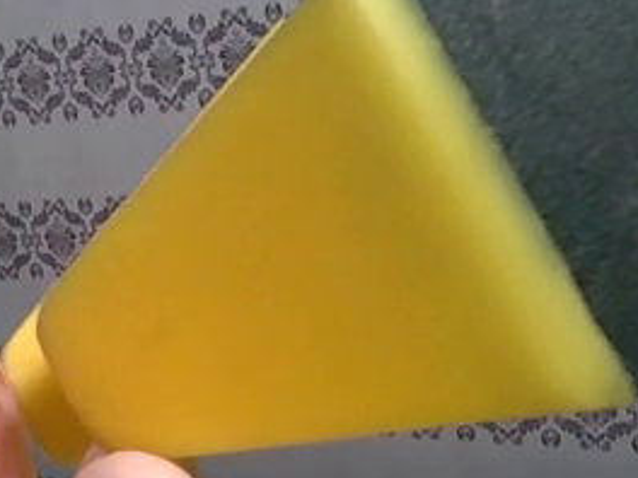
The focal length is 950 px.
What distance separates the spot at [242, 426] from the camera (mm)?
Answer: Somewhere near 70 mm.
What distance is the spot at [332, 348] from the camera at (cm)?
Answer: The spot at [332, 348] sits about 6.6 cm away.
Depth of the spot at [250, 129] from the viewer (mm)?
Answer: 66 mm, roughly.
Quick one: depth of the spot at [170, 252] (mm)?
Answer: It's roughly 69 mm from the lens.
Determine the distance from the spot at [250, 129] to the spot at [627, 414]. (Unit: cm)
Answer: About 68.2 cm.
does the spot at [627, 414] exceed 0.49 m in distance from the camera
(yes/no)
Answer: yes
